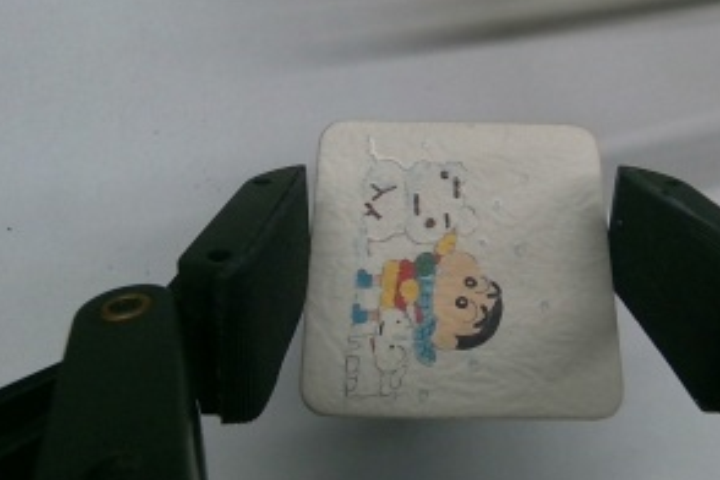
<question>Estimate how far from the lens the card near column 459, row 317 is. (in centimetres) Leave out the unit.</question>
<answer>9.2</answer>
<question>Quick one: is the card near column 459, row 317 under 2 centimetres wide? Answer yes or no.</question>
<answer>No</answer>
